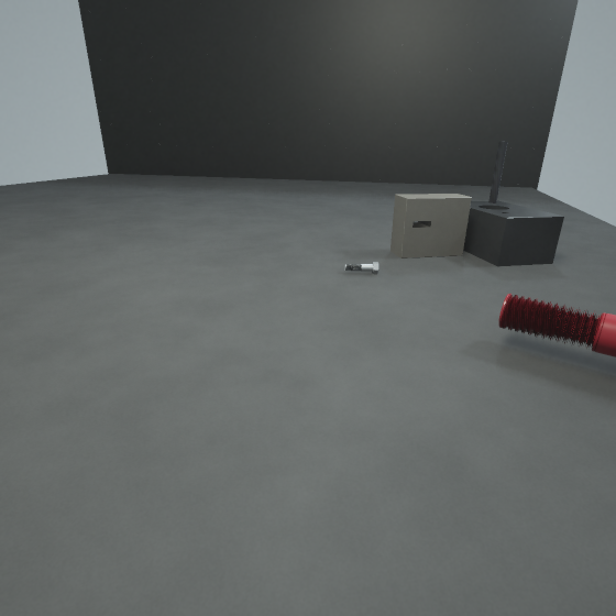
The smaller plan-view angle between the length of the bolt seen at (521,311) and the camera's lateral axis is 38 degrees.
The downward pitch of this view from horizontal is 23 degrees.
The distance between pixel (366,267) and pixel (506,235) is 5.0in.
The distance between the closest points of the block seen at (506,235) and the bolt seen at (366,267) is 4.4in.
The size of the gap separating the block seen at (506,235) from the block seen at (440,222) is 0.5in.
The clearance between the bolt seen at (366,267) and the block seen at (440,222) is 2.0in.
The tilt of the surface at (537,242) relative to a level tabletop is 90 degrees.
